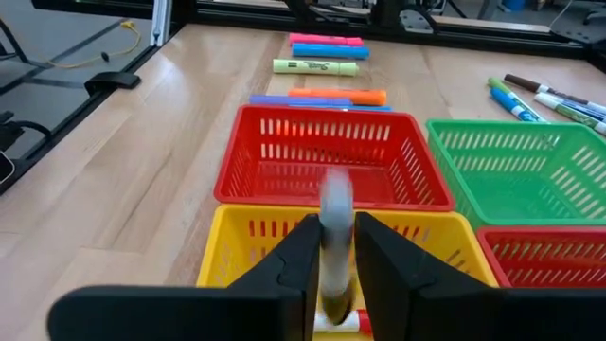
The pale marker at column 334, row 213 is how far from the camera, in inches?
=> 3.9 in
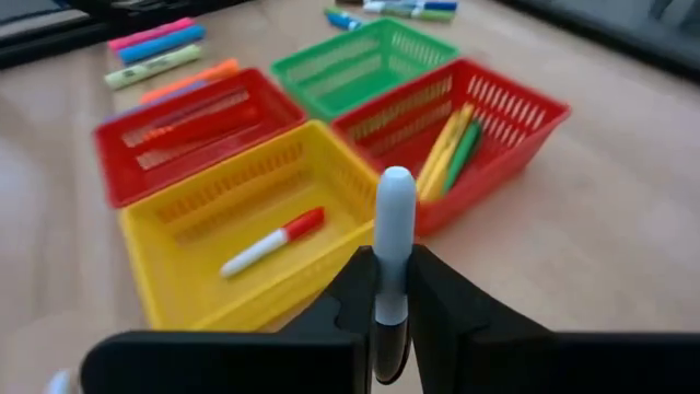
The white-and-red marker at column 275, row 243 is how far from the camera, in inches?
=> 10.4 in
